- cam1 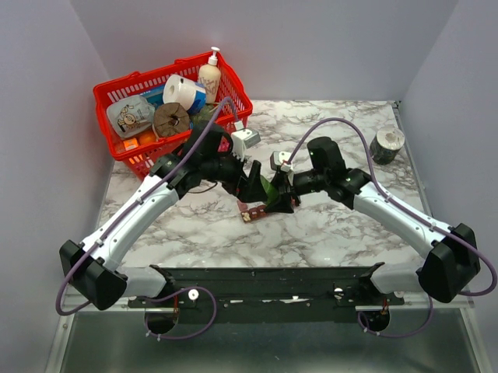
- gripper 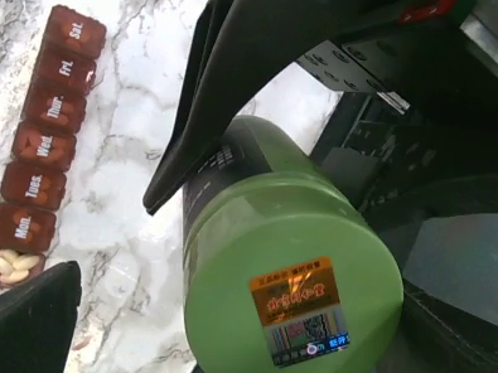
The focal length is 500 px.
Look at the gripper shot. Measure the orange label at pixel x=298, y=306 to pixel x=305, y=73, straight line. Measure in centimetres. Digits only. 39.4
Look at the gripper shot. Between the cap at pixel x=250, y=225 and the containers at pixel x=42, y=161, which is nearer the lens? cap
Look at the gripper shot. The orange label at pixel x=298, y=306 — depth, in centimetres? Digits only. 10.9
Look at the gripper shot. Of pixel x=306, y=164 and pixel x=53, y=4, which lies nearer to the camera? pixel x=306, y=164
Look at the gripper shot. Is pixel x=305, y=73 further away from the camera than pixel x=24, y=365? yes
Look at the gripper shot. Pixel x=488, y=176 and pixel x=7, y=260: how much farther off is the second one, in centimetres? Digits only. 20.1
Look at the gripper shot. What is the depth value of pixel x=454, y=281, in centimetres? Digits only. 54.9
